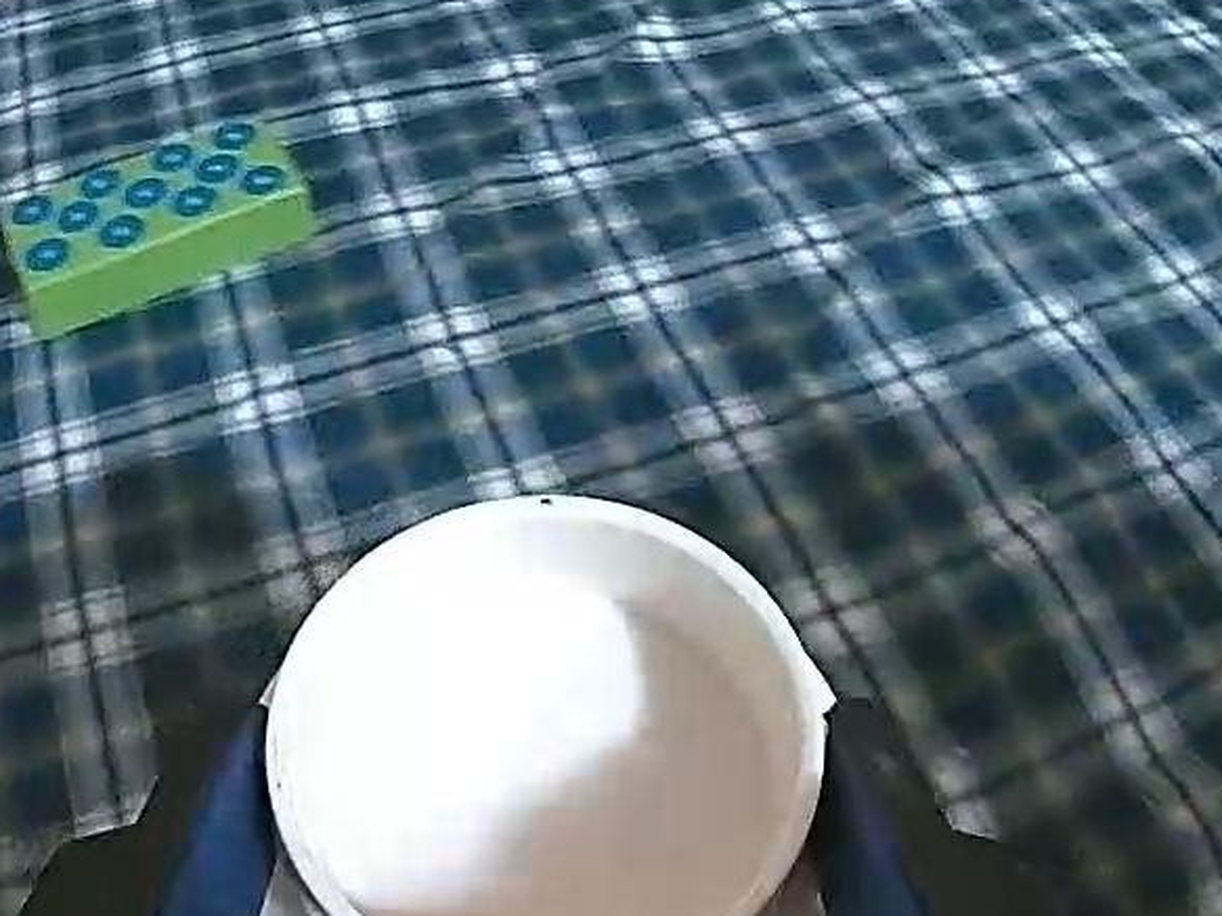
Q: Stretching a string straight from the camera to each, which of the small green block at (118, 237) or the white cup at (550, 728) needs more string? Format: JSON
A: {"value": "the small green block"}
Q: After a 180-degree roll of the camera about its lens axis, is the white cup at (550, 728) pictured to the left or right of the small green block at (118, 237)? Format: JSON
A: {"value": "left"}
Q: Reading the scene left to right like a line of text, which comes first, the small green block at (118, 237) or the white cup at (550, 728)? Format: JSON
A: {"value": "the small green block"}
